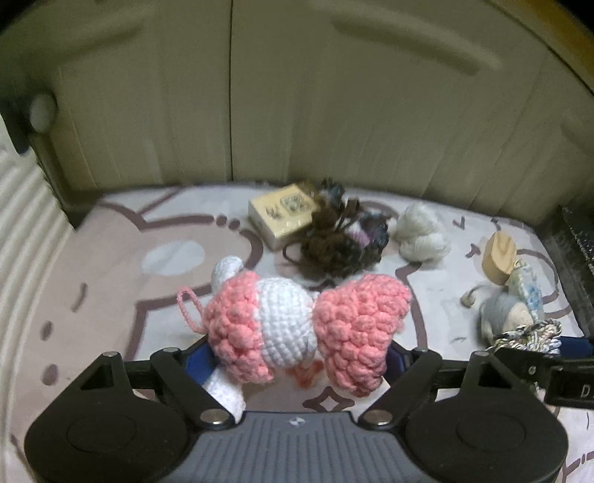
Give me the depth of the pink-and-white crochet toy at <304, 327>. [centimeters]
10.6
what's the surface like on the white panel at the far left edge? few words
ridged, parallel ribs
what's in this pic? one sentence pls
A black gripper is at a pink-and-white crocheted item over a cartoon-print cloth, with a yellowish box, a dark fuzzy bundle, a white fluffy bundle and other small items behind it.
what is distance of the white fluffy skein at <419, 237> to the camera
[centimeters]
25.9
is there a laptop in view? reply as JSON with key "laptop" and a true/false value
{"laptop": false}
